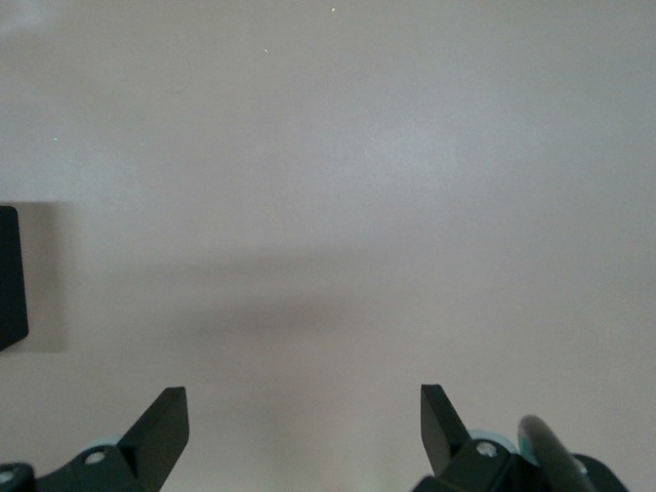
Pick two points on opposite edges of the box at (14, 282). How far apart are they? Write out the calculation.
Real size: about 21.9 cm
Edge pixels: (14, 208), (14, 343)
Apparent size = 343 - 208 = 135 px
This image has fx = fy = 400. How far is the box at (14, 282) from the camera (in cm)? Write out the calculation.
Depth = focal length * real size / apparent size = 400 * 21.9 / 135 = 64.9 cm
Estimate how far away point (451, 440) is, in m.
0.116
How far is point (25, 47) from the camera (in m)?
0.614
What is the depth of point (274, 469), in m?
0.680
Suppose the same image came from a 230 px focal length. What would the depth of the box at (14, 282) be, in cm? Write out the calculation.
Depth = focal length * real size / apparent size = 230 * 21.9 / 135 = 37.3 cm
